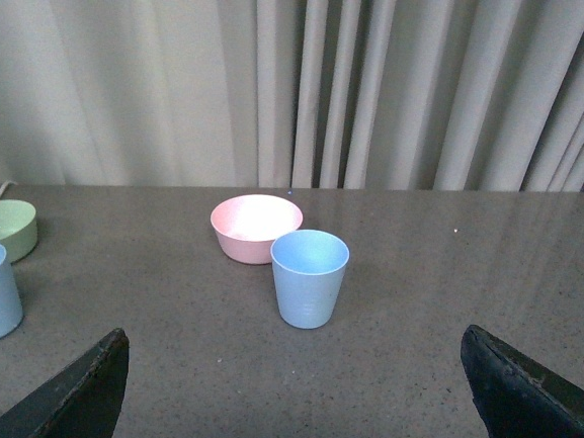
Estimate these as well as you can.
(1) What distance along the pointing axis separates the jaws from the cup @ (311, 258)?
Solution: The cup @ (311, 258) is 0.296m ahead.
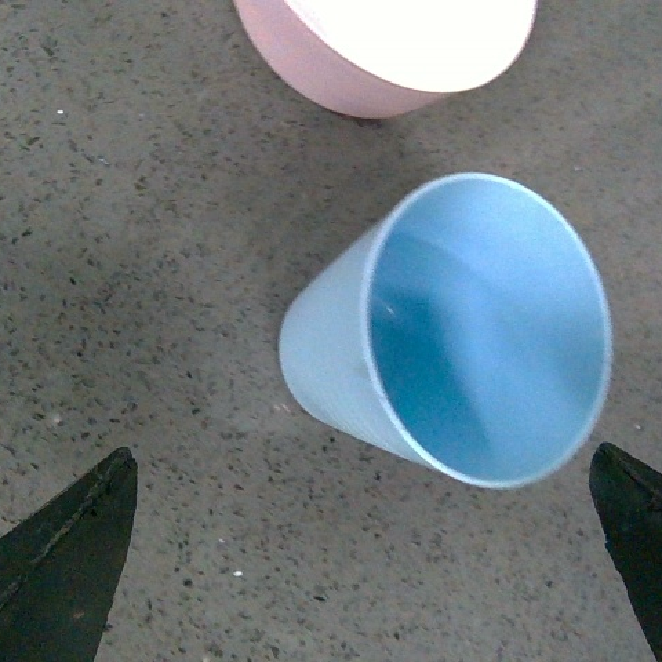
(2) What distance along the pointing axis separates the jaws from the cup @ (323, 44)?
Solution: The cup @ (323, 44) is 0.114m ahead.
